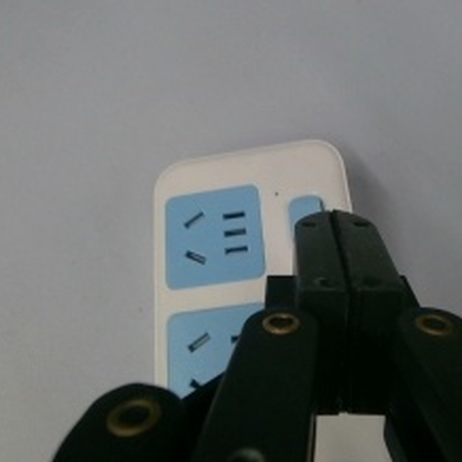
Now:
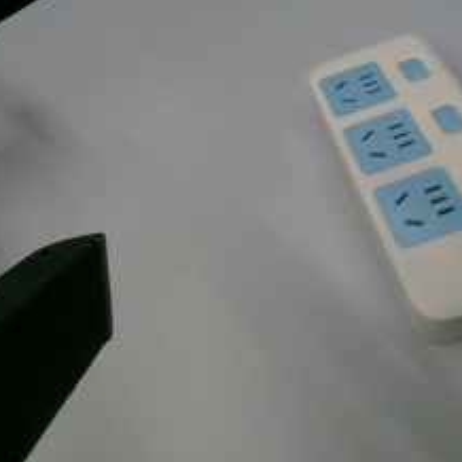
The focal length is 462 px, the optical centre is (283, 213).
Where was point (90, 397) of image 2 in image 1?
out of view
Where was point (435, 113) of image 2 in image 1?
hidden
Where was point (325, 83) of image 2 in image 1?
[174, 207]
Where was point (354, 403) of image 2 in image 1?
out of view
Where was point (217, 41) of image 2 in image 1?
[93, 28]
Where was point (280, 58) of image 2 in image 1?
[165, 89]
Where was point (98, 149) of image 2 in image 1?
out of view
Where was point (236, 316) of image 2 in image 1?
out of view
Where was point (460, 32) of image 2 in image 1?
[420, 121]
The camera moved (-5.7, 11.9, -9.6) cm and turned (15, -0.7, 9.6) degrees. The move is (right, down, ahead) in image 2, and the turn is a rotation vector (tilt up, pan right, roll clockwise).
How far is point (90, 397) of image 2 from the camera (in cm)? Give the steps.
In image 1: out of view, so can't triangulate
Depth by eye: about 22.1 cm
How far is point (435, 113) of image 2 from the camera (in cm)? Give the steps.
In image 1: hidden, so can't triangulate
Depth by eye: about 22.5 cm
